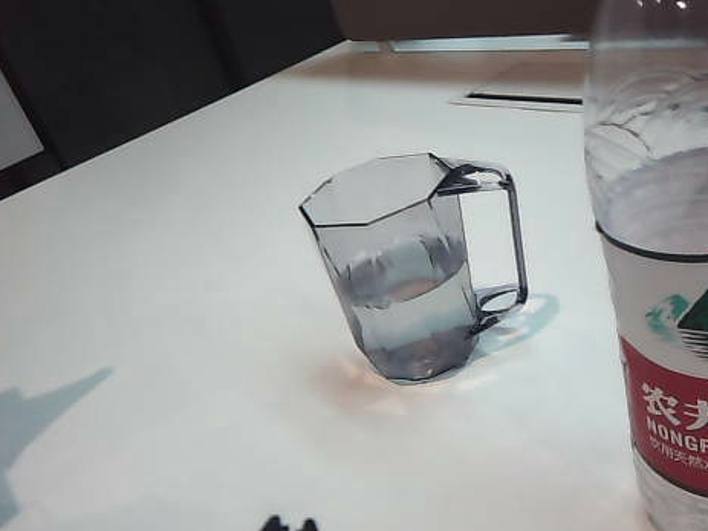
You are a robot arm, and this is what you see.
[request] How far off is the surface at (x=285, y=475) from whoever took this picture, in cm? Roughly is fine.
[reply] I'd estimate 35 cm.
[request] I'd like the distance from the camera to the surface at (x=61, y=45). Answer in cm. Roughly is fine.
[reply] Maybe 234 cm.
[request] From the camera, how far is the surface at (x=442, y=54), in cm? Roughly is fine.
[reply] 98 cm, roughly.
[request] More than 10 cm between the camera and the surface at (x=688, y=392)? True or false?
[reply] true
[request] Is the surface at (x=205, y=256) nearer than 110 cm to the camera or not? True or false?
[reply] true
